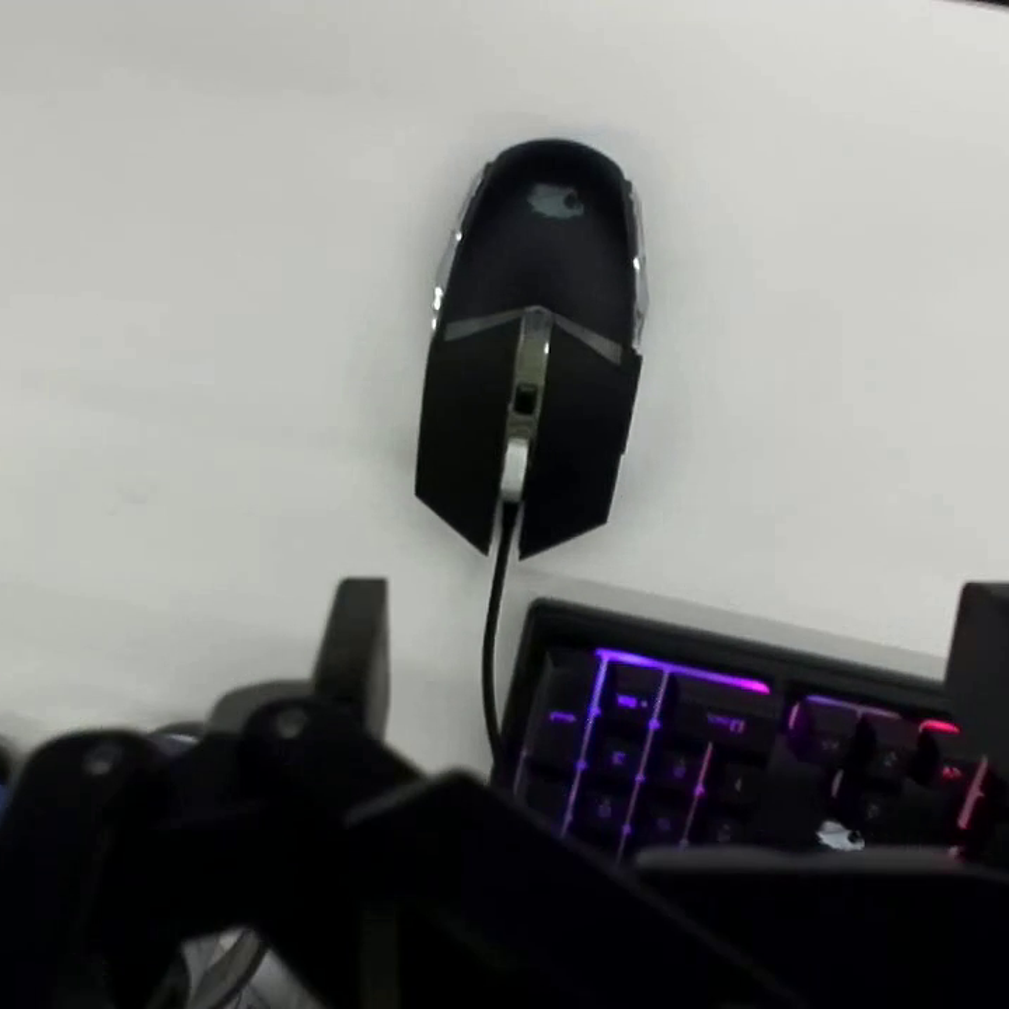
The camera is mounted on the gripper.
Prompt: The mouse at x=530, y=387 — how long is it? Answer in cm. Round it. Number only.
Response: 11

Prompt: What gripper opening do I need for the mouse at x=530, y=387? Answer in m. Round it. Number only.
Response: 0.06

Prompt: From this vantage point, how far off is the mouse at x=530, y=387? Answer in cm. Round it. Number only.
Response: 29

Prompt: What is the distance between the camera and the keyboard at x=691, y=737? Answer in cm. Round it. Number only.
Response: 32

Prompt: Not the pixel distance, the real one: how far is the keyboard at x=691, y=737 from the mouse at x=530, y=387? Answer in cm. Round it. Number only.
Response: 12

